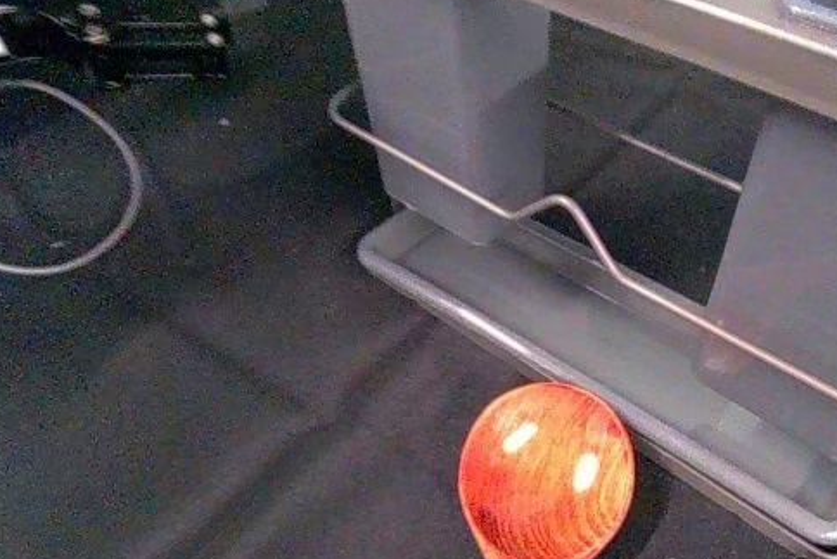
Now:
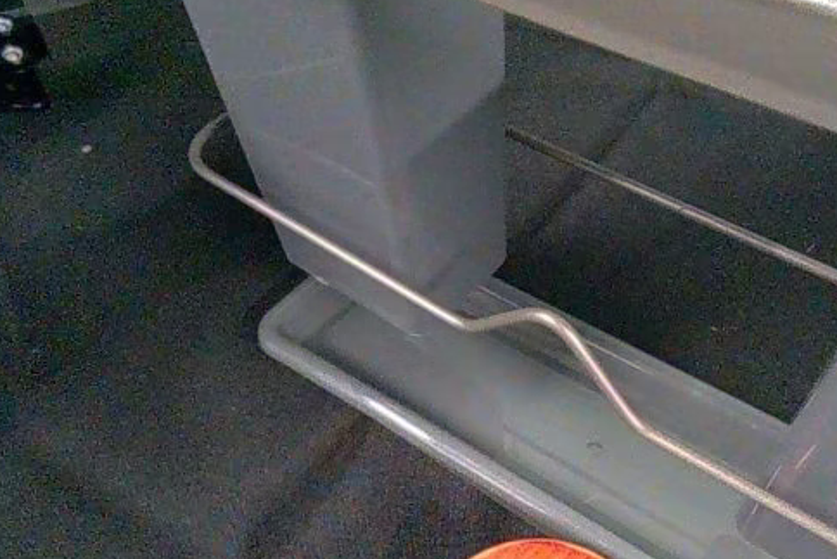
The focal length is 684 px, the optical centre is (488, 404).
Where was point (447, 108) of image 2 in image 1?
[508, 73]
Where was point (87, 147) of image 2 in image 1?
[226, 121]
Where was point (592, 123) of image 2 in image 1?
[625, 113]
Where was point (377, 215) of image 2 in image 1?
[457, 145]
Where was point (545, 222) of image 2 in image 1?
[580, 185]
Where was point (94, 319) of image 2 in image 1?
[232, 239]
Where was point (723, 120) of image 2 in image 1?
[733, 114]
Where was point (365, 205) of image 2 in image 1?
[450, 138]
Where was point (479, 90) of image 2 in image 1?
[531, 64]
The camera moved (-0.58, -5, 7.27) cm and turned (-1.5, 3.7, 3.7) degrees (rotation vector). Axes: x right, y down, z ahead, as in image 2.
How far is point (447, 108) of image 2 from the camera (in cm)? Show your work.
Match in image 1: (508, 73)
Lens distortion: small
Without the rotation = (508, 73) rotated by (1.5, -3.7, -3.7) degrees = (442, 51)
Disparity in y = 51 - 108 = -57 px
Pixels from centre = 51 - 404 = -353 px
Depth = (focal length × move down - pixels from centre × move ahead) / disparity = (684 × (-5) - (-353) × 7.27) / (-57) = (-3420 - (-2566.31)) / (-57) = -853.69 / (-57) = 15.0 cm
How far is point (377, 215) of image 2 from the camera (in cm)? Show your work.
Match in image 1: (457, 145)
Lens distortion: small
Without the rotation = (457, 145) rotated by (1.5, -3.7, -3.7) degrees = (394, 127)
Disparity in y = 127 - 215 = -88 px
Pixels from centre = 127 - 404 = -277 px
Depth = (focal length × move down - pixels from centre × move ahead) / disparity = (684 × (-5) - (-277) × 7.27) / (-88) = (-3420 - (-2013.79)) / (-88) = -1406.21 / (-88) = 16.0 cm
